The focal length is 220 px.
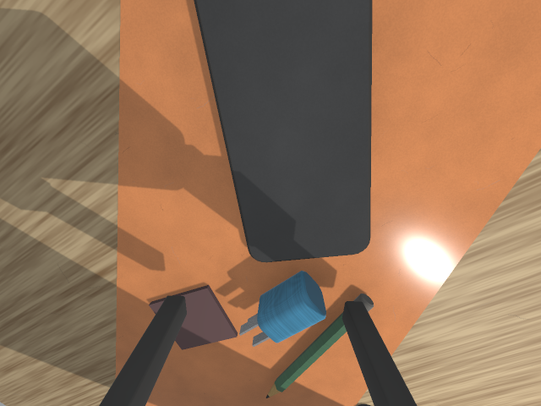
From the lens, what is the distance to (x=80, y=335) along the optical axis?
0.185 meters

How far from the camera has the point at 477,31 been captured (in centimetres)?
9.6

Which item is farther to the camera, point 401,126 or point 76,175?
point 76,175

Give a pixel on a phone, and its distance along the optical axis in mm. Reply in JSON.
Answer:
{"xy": [295, 120], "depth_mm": 106}

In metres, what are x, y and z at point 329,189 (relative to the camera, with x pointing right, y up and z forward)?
(0.032, 0.007, 0.117)

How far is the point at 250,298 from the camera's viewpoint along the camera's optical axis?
15.8 centimetres

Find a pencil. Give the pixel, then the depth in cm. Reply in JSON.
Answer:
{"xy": [314, 350], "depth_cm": 16.0}

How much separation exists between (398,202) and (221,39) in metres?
0.123

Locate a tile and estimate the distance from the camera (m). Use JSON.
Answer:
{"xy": [201, 319], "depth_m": 0.164}

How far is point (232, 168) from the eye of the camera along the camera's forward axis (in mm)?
117

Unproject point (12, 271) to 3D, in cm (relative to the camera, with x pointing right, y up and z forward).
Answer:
(-19.4, -5.1, 16.4)

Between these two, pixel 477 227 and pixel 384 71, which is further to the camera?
pixel 477 227

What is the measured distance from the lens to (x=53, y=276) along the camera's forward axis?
163 mm

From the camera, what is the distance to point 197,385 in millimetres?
198

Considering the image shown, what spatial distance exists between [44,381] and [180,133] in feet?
0.946

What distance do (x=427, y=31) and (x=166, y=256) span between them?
188 millimetres

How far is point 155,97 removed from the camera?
0.114m

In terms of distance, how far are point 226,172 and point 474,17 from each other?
133 mm

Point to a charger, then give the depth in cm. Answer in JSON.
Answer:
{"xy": [287, 309], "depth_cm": 12.5}

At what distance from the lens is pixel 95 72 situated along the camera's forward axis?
0.112m

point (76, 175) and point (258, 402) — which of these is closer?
point (76, 175)
